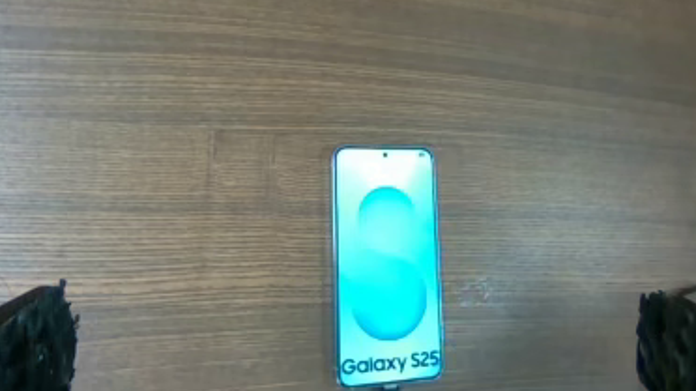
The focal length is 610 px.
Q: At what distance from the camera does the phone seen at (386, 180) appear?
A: 15.5 inches.
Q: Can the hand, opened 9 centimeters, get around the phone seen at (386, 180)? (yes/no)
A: Yes.
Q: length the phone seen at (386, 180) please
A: 5.7 inches.
